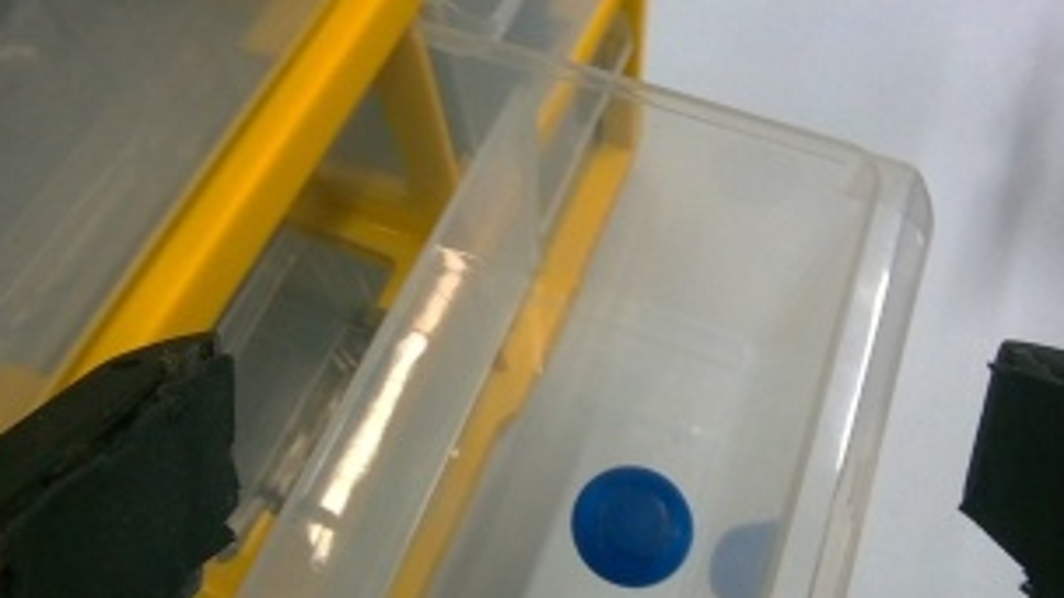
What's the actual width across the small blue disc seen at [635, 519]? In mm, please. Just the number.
28

